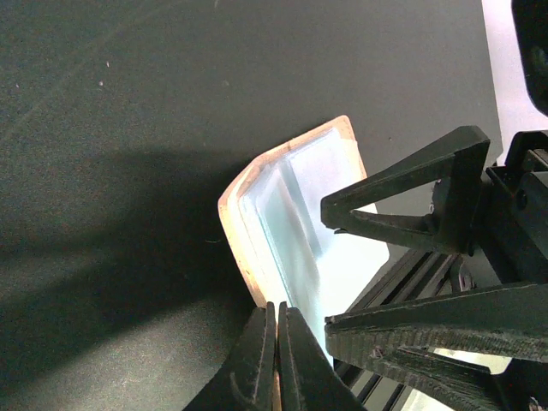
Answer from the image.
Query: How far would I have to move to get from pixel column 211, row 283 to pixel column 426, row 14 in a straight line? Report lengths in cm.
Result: Just about 35.8 centimetres.
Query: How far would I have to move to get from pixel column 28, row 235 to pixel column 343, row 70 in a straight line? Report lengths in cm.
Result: Just about 20.0 centimetres.
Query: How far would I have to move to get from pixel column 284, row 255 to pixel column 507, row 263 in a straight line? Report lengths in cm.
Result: Just about 9.6 centimetres.
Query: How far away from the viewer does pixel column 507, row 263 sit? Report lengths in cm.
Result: Around 14.3 centimetres.
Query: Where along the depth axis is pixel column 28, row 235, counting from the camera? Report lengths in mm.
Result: It's about 99 millimetres away.
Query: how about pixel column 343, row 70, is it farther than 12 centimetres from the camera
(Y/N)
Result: Y
